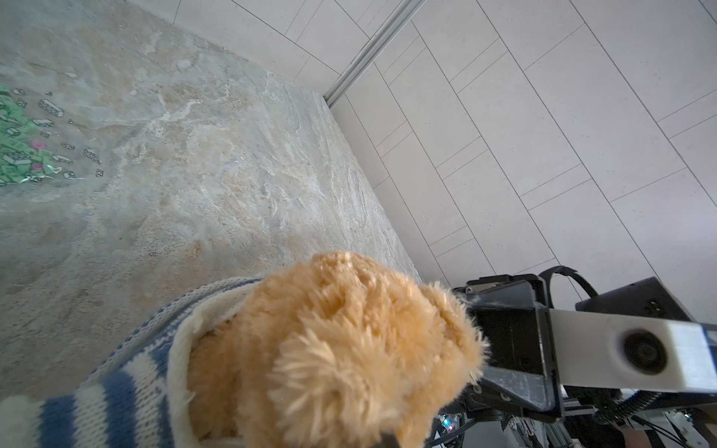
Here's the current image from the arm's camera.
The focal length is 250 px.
Q1. Need to know the nearer one: pixel (633,39) or pixel (236,199).
A1. Pixel (236,199), it seems.

Q2. For this image, is the camera closer to pixel (223,262) or not, when compared with pixel (509,153)?
A2. Yep.

Q3. Which sits closer to the camera, pixel (448,122) or pixel (557,193), in this frame?
A3. Pixel (557,193) is closer.

